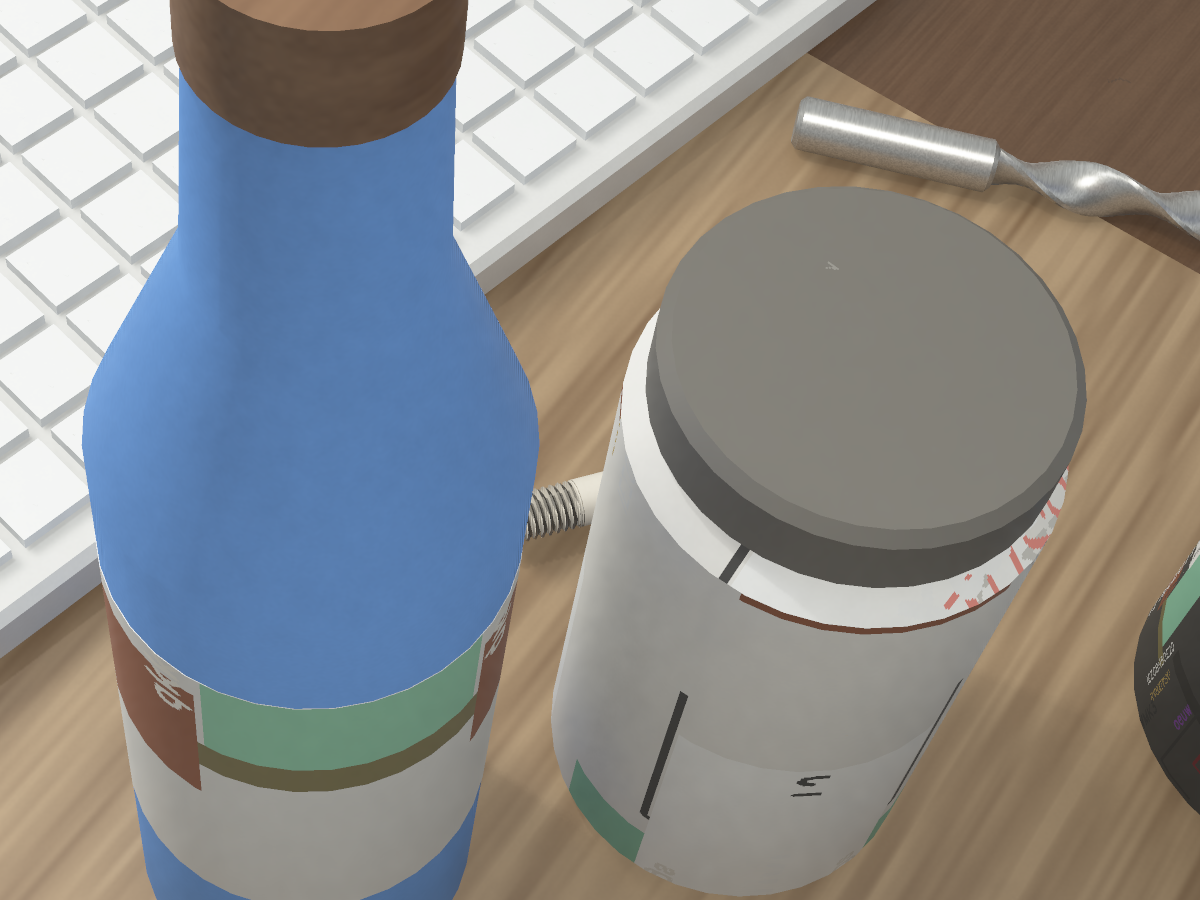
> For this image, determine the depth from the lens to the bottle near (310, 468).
Approximately 10 in
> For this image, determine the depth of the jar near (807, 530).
Approximately 12 in
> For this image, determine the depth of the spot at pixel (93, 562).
Approximately 17 in
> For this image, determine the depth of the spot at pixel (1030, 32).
Approximately 21 in
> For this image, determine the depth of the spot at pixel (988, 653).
Approximately 18 in
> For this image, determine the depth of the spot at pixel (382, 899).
Approximately 14 in
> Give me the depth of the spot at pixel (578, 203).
Approximately 19 in
